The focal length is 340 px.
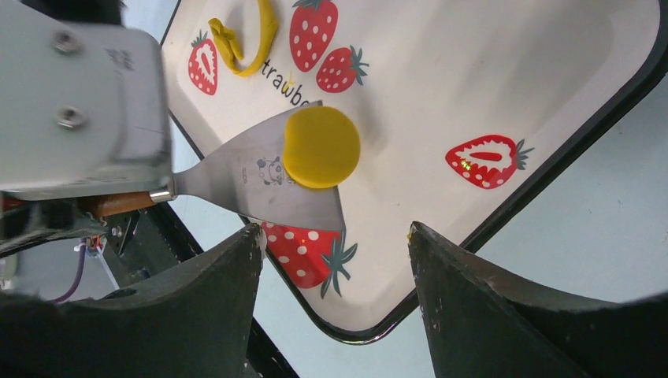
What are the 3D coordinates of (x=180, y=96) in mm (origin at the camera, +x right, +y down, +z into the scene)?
(-163, -99, 353)

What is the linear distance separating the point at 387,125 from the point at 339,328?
5.60 inches

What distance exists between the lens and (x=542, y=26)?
174 mm

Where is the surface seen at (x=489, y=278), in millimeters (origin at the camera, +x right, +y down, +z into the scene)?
(38, 22, 85)

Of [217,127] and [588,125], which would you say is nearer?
[588,125]

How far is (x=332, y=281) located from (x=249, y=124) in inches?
6.04

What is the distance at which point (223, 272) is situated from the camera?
0.10m

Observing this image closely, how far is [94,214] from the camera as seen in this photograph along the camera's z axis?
0.19m

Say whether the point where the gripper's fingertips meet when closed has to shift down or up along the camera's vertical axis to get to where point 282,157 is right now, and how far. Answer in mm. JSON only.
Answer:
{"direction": "up", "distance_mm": 37}

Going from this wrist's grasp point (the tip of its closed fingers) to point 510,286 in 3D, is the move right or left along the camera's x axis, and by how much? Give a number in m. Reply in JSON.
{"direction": "right", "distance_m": 0.041}

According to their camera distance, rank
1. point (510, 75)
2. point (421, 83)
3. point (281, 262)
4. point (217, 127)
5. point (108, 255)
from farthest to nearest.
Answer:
point (108, 255) → point (217, 127) → point (281, 262) → point (421, 83) → point (510, 75)

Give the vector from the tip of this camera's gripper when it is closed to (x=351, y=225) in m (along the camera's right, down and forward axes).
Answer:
(0.011, 0.008, 0.091)

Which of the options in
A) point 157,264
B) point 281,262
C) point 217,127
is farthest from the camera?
point 157,264

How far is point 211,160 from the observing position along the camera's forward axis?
0.676ft

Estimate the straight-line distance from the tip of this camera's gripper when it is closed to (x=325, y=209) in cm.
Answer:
6.3

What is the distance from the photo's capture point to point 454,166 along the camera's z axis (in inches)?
7.89

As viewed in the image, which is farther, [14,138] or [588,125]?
[588,125]

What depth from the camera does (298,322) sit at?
0.897 ft

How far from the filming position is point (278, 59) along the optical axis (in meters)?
0.28

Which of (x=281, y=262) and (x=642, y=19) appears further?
(x=281, y=262)

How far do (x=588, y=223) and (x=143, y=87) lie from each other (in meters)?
0.20

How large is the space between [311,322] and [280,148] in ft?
0.47

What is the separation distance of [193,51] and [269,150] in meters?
0.21

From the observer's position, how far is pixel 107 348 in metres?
0.05

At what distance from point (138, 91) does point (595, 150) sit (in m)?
0.19

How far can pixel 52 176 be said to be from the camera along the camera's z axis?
0.243 ft

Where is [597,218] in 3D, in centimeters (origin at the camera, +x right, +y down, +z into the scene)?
(12.8, 1.4, 16.4)
